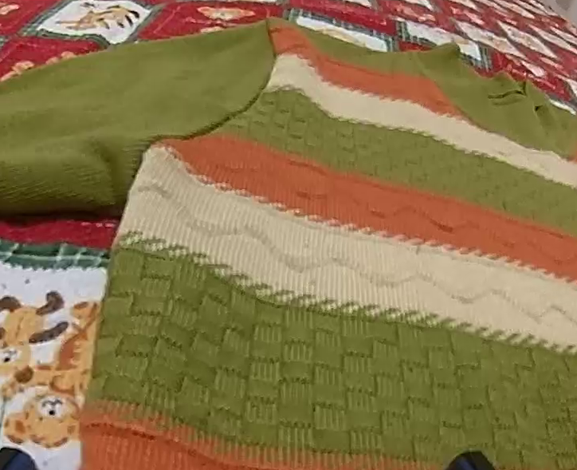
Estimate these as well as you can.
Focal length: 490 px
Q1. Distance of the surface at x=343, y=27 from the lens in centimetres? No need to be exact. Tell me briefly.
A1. Close to 36 cm.

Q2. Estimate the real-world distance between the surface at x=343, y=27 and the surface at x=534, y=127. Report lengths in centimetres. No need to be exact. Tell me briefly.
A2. I'd say 16 cm.

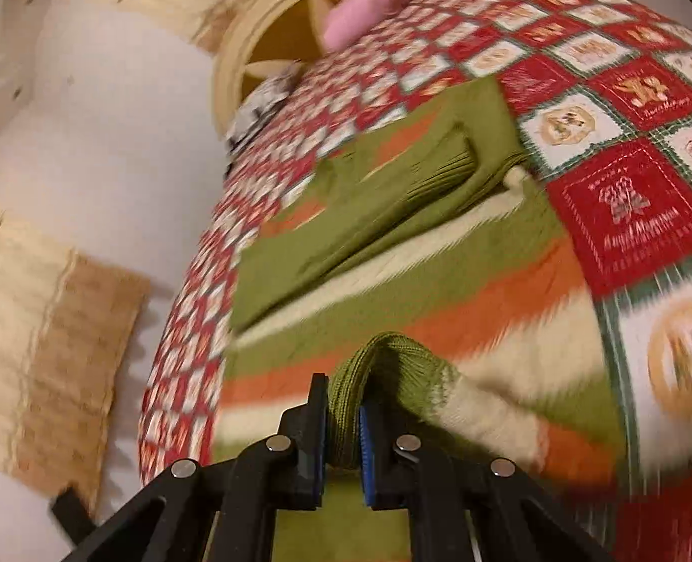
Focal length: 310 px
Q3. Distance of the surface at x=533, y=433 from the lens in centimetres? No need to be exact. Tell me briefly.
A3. Close to 10 cm.

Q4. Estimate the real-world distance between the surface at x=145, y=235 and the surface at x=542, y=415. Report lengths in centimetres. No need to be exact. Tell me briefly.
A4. I'd say 218 cm.

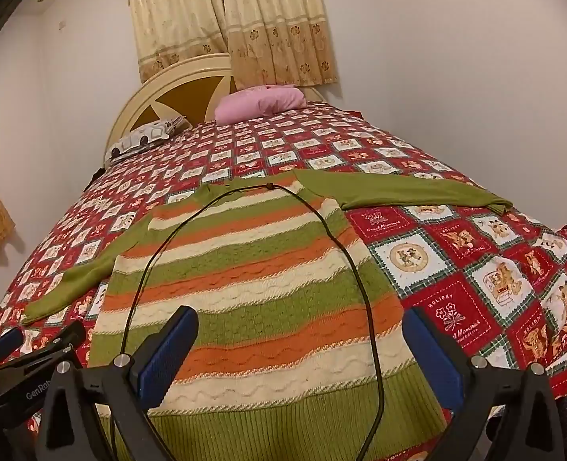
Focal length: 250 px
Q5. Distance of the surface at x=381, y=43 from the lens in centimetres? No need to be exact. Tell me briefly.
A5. Close to 146 cm.

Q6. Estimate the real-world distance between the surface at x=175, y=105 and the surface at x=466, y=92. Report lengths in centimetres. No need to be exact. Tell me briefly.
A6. I'd say 196 cm.

